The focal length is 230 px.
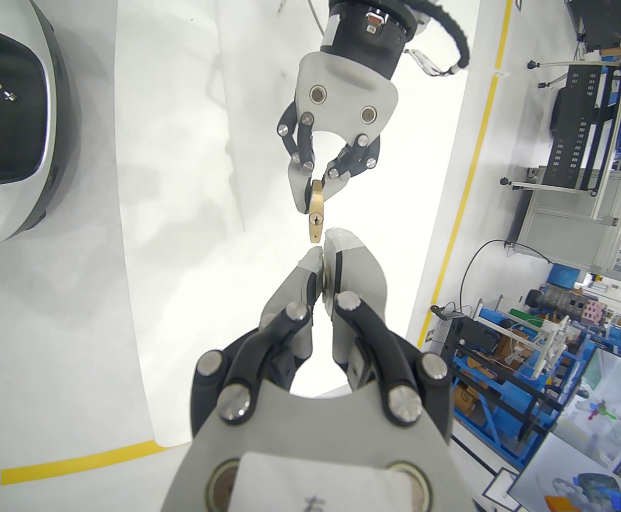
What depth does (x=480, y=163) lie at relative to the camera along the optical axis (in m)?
1.910

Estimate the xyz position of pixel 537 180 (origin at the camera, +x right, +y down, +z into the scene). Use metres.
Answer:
(2.524, -0.728, 2.429)

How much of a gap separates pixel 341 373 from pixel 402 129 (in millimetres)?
539

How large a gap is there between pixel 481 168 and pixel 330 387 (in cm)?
222.5

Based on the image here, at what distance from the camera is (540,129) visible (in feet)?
8.124

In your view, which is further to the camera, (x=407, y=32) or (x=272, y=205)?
(x=272, y=205)

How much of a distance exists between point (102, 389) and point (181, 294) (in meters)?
0.984

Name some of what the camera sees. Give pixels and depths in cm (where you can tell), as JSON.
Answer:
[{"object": "small brass lock", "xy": [317, 213], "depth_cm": 18.5}, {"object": "silver key", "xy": [324, 281]}]

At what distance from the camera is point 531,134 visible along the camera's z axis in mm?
2362

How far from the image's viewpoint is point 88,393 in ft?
2.707

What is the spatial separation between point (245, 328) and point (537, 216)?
11.040 ft

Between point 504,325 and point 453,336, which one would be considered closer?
point 453,336

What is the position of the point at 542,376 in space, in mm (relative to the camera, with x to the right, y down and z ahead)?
(2278, 1287, 2089)

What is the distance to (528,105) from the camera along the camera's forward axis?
2166 mm

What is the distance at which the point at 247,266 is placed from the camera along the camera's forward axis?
13.87 inches

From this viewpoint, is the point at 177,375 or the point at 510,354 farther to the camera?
the point at 510,354

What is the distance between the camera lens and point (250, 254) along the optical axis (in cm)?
34.8

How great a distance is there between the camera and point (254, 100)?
288 mm
